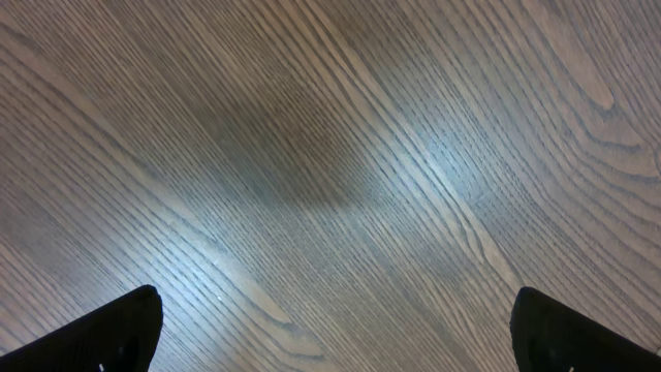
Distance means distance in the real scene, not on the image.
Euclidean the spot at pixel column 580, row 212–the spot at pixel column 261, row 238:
238 mm
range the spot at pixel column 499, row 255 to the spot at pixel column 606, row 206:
86 mm
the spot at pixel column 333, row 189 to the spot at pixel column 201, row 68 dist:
120 mm
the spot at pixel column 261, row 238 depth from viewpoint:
248 mm
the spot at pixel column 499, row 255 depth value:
254 mm
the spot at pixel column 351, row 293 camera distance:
259 mm
